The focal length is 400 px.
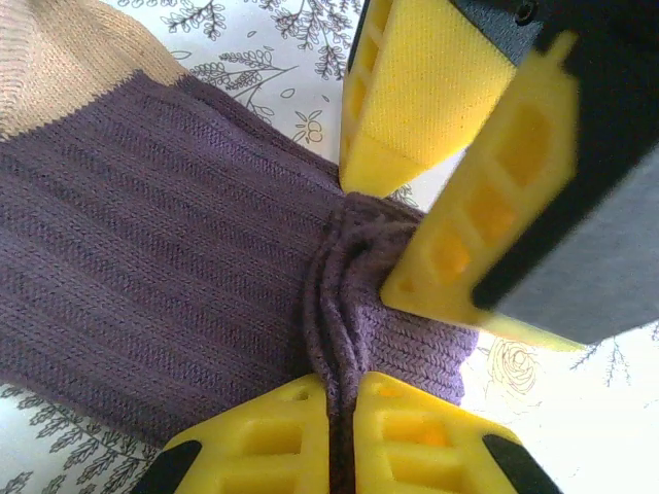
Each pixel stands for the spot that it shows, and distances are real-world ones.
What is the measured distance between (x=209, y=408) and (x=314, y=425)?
1.51 inches

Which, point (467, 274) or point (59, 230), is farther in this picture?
point (59, 230)

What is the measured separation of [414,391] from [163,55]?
122mm

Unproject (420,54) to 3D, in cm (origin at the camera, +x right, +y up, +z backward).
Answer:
(2.2, 4.8, -9.9)

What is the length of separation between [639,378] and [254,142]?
172mm

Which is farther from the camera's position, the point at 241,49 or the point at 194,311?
the point at 241,49

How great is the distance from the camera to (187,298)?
10.3 cm

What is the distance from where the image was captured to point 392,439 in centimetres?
7.2

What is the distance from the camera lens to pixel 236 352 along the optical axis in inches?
4.01

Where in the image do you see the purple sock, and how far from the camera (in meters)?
(154, 226), 0.106 meters

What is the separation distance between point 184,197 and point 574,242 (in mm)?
95

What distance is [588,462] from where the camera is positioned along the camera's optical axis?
13.3 centimetres

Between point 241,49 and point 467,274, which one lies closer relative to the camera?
point 467,274

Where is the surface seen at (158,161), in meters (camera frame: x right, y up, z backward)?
(-0.049, 0.024, -0.112)

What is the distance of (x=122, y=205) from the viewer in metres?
0.105

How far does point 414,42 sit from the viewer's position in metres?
0.097

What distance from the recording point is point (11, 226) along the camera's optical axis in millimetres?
94

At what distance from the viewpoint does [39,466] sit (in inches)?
3.19
